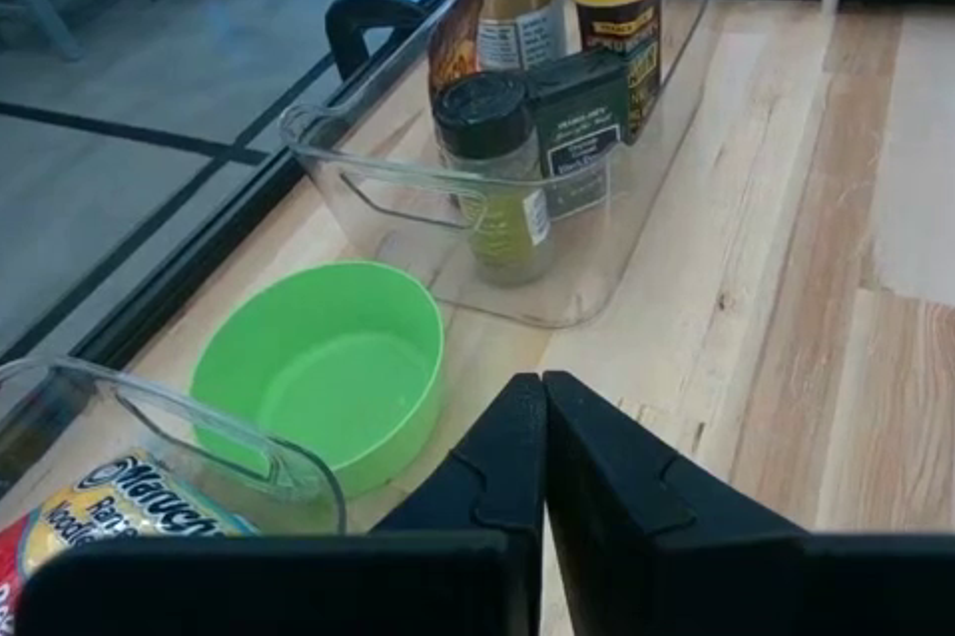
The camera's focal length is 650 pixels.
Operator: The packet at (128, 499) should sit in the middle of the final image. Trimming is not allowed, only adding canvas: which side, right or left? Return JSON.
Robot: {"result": "left"}
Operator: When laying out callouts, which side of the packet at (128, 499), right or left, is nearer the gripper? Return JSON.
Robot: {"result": "right"}
